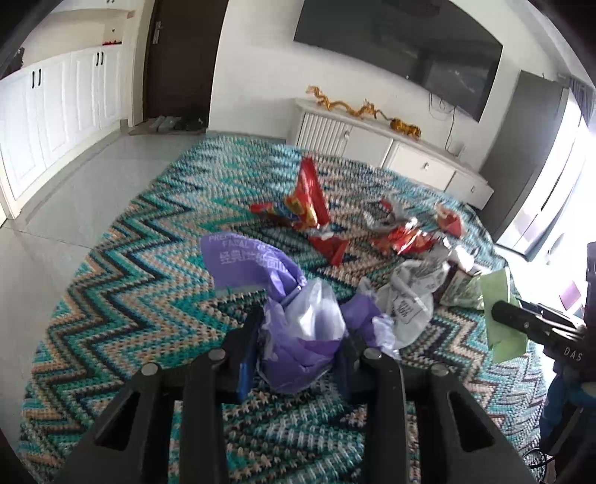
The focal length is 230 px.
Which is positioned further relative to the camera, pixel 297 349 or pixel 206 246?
pixel 206 246

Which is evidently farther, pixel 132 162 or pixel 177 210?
pixel 132 162

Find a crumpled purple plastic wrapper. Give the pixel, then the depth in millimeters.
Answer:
[294,328], 78 millimeters

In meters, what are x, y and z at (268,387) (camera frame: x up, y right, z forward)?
(-0.083, -0.016, 0.120)

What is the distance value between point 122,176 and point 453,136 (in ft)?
8.026

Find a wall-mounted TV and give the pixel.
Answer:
(402, 52)

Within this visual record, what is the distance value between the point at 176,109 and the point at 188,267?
7.788 ft

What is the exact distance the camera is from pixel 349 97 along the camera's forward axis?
4.142 ft

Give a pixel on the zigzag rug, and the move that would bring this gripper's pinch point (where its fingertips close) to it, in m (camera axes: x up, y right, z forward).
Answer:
(130,298), offset (-0.001, -0.122, 0.005)

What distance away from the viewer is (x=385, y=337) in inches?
4.92

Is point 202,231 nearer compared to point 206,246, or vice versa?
point 206,246

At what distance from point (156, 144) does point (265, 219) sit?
166.5cm

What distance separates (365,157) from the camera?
131.8 centimetres

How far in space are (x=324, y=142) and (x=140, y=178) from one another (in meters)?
1.095

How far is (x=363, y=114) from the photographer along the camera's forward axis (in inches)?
50.41

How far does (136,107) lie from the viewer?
1.536 metres

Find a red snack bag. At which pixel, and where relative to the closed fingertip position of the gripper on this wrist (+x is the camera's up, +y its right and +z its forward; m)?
(307, 197), offset (0.078, 0.011, 0.053)

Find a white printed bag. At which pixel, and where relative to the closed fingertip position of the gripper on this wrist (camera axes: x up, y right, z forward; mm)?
(410, 298), offset (1, 83, 16)

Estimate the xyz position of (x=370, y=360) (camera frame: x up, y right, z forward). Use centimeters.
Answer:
(-4.0, 2.8, 7.3)

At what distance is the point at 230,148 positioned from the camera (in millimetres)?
332

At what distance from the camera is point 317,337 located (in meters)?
0.082

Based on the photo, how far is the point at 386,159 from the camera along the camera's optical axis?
1329 mm
